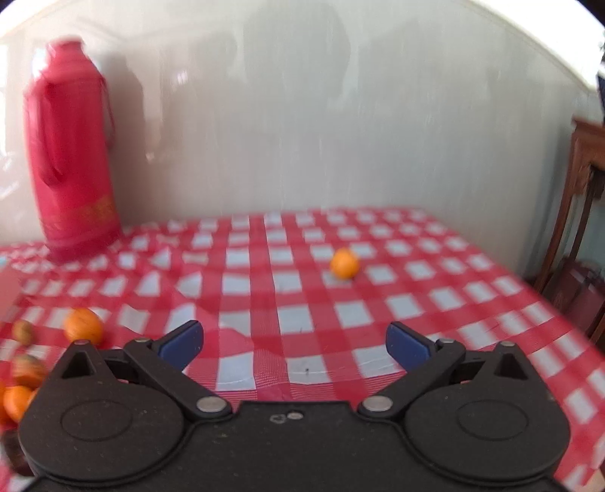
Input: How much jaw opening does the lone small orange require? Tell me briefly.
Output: It's about 3.3 centimeters across.
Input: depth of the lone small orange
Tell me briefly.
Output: Its depth is about 30.7 centimeters.
